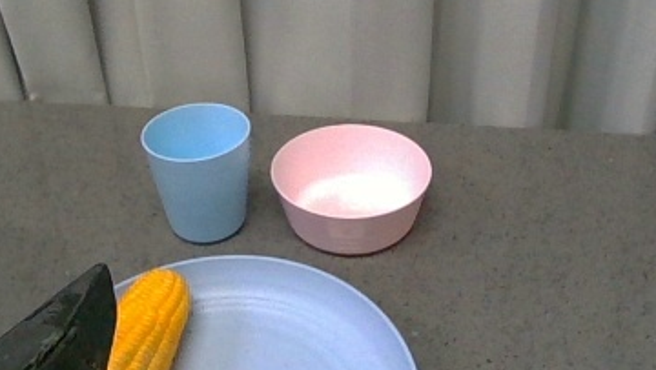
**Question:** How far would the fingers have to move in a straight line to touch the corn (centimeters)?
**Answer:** 35.3

